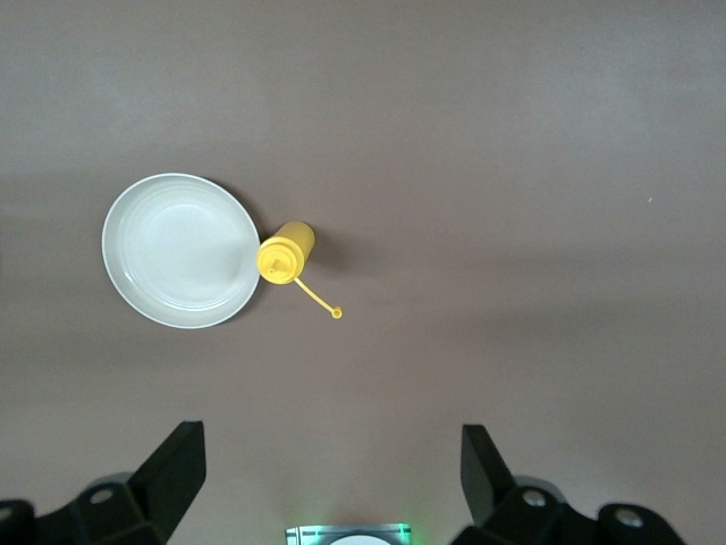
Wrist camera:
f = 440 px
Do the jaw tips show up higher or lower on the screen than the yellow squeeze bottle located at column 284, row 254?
lower
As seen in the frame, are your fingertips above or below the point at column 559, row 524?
above
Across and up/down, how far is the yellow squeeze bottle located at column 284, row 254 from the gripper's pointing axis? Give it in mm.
left by 65 millimeters / up by 48 millimeters
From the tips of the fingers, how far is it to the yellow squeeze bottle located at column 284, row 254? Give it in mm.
278 millimeters
